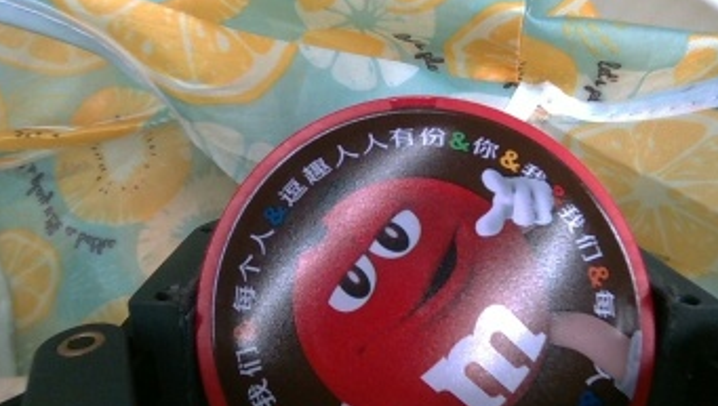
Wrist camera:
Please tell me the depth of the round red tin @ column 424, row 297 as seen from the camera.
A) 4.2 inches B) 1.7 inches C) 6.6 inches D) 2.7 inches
D
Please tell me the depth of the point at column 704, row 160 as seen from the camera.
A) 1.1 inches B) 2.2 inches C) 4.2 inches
C
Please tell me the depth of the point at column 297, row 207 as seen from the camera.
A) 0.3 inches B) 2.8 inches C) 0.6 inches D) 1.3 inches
B
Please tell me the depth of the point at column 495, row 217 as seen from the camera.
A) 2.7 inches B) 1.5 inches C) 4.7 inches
A
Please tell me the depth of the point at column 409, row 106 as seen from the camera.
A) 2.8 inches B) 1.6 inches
A
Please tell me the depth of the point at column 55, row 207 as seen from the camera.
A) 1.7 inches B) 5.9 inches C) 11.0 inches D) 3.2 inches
B
